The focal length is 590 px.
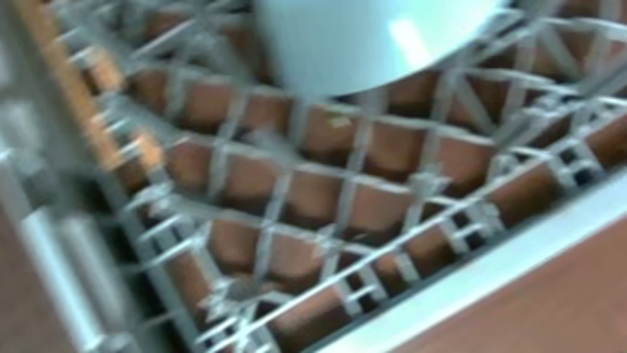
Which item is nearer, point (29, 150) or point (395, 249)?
point (29, 150)

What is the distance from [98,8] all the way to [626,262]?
1.114 feet

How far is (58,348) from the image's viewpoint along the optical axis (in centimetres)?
34.7

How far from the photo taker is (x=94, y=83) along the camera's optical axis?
0.355 meters

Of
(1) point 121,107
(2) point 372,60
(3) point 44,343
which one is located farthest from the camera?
(3) point 44,343

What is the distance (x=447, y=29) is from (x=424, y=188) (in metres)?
0.105

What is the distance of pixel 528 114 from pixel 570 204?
0.051 meters

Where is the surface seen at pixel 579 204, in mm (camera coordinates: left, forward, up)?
(-135, 298, -14)

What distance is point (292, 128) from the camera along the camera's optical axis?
13.55 inches

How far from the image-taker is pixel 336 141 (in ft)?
1.124

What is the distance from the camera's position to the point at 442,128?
32.2 cm

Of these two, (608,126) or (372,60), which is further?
(608,126)

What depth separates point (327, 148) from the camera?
0.343m

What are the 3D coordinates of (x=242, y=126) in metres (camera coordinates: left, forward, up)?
(0.042, 0.349, 0.029)

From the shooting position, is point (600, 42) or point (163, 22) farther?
point (163, 22)

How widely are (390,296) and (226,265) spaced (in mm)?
96

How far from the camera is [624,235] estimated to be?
32.2cm

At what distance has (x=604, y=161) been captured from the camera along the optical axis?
12.69 inches

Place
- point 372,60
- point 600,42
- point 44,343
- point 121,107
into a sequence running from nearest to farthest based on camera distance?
point 372,60, point 121,107, point 600,42, point 44,343

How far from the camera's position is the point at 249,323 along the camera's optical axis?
322 mm

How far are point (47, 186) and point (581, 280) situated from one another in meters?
0.283

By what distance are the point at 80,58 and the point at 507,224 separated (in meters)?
0.268

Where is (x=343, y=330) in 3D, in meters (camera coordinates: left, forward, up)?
(-0.016, 0.312, -0.083)
